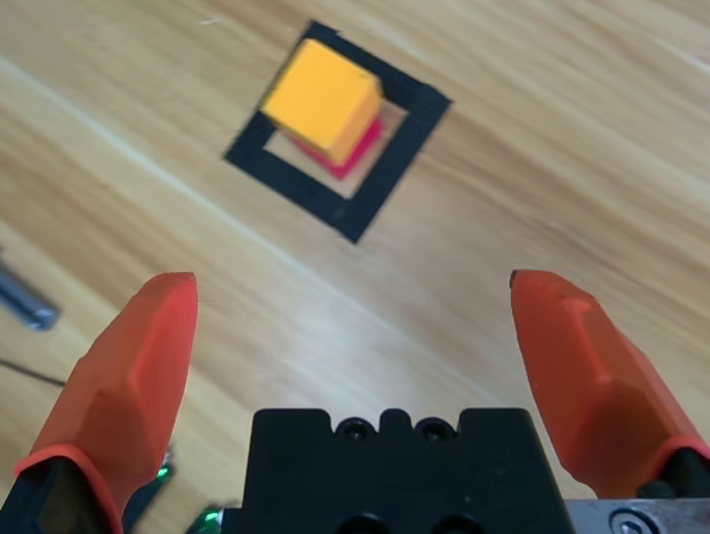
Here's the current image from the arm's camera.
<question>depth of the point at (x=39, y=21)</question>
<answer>About 36.0 centimeters</answer>
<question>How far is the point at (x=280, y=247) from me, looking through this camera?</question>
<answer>About 33.1 centimeters</answer>
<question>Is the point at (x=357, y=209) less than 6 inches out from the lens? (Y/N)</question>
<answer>N</answer>
